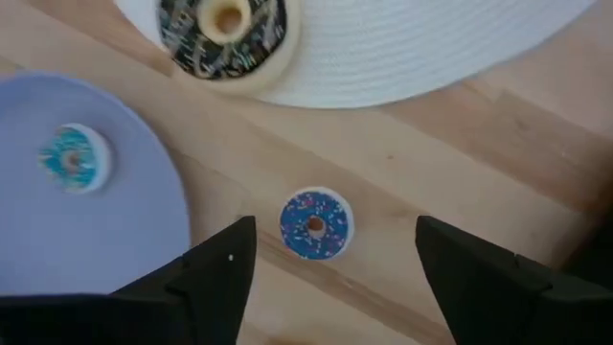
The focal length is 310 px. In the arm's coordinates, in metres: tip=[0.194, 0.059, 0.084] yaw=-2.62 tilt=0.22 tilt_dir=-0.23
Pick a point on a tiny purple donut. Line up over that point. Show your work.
Tiny purple donut: at (315, 225)
Spot straight below the gripper: (348, 173)
Offset right in the image ≈ -0.019 m
Offset up in the image ≈ -0.031 m
Image right, in the arm's axes = (cos(yaw), sin(yaw)) = (cos(-2.62), sin(-2.62)) = (-0.867, -0.498)
Image up, in the arm's axes = (-sin(yaw), cos(yaw)) = (0.498, -0.867)
Move = offset right × image right + offset up × image up = -0.019 × (-0.867, -0.498) + (-0.031) × (0.498, -0.867) = (0.001, 0.036) m
Target = tip + move = (0.194, 0.059) + (0.001, 0.036) = (0.195, 0.095) m
Length of the move = √(0.001² + 0.036²) = 0.036 m
Lined up already (within 0.02 m)? 0.036 ≥ 0.02, so no
